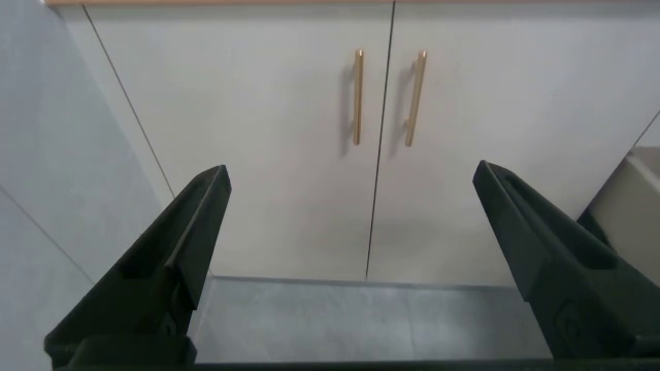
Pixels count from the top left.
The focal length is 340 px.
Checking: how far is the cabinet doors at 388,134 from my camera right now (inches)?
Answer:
Around 19.9 in.
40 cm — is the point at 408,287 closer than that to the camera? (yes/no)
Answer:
No.
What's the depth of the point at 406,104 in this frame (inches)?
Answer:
Around 18.4 in.
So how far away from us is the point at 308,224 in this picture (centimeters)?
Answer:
Around 67.0 cm.
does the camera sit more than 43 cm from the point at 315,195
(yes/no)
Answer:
Yes.
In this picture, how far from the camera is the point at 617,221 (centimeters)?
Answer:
Around 52.7 cm.
